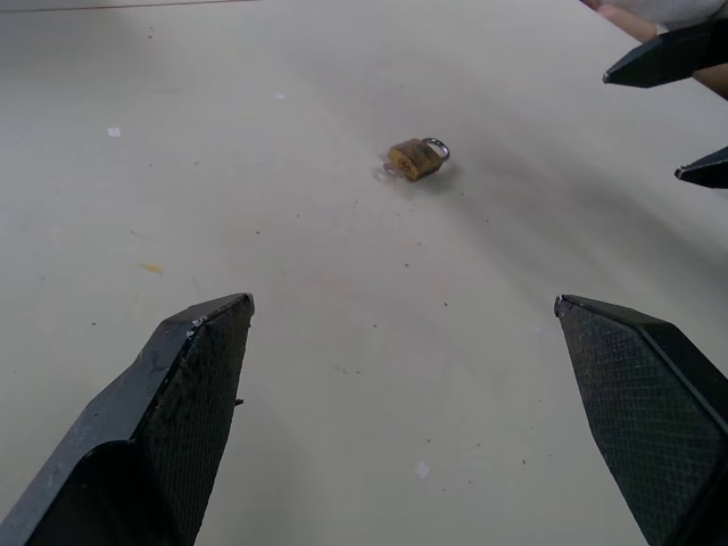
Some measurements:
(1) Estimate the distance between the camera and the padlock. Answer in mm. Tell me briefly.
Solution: 245 millimetres.
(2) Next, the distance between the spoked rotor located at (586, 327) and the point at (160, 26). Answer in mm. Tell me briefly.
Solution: I can't find the spoked rotor in this picture.
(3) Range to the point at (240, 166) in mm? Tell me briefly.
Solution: 213 millimetres from the camera.
